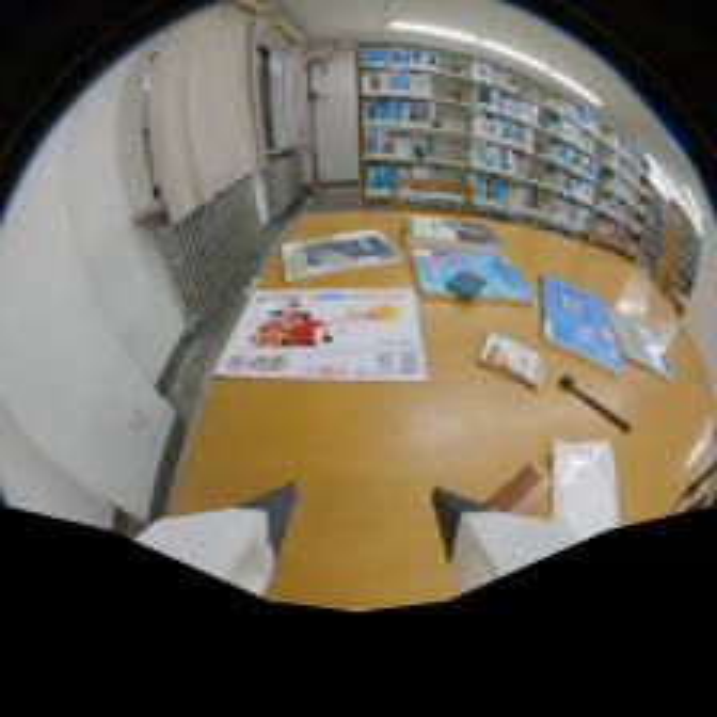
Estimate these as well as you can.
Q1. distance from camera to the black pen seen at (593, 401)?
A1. 32.5 centimetres

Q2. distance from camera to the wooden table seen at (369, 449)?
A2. 31.6 centimetres

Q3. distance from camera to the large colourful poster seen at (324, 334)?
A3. 45.1 centimetres

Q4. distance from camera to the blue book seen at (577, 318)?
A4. 45.7 centimetres

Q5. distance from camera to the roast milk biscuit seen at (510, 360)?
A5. 38.9 centimetres

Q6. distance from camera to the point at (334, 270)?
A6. 58.3 centimetres

